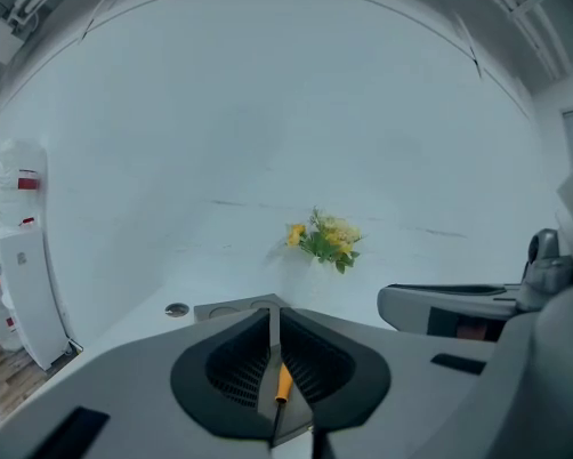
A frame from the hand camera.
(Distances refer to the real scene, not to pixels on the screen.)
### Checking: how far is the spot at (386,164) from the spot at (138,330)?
79.6 cm

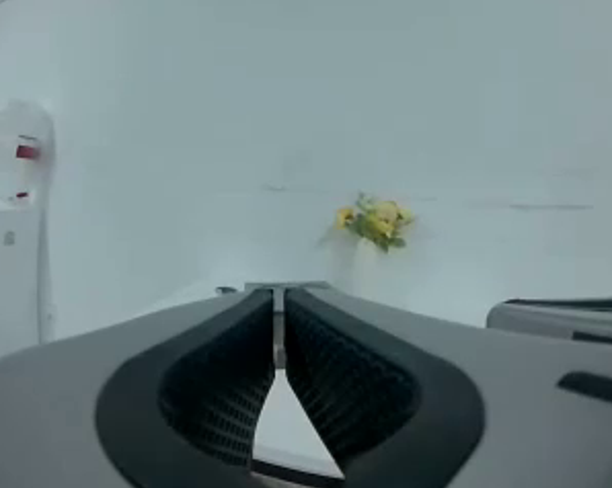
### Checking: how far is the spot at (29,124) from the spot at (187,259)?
96.3 cm

